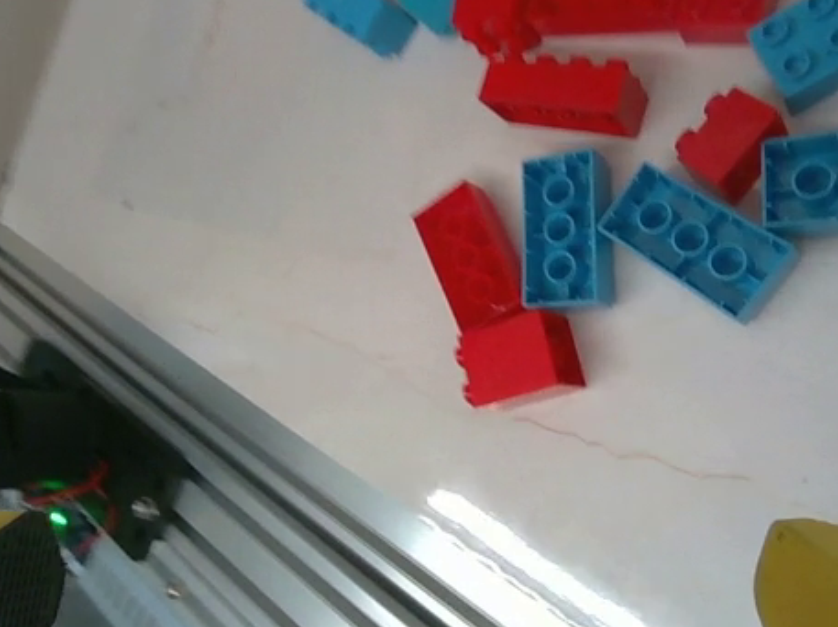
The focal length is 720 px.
If the aluminium rail near (x=272, y=494) and the loose legos near (x=563, y=228) traded places in a tray, with the loose legos near (x=563, y=228) moving to where the aluminium rail near (x=272, y=494) is, which way in the image would the loose legos near (x=563, y=228) move, left or right?
Answer: left
To push the aluminium rail near (x=272, y=494) out of the shot without it ever being centred, should the camera turn right or left?
Answer: right
A gripper heading camera-right to come level with the loose legos near (x=563, y=228) halts here. Which error is this, overshot or stopped short?
Answer: stopped short
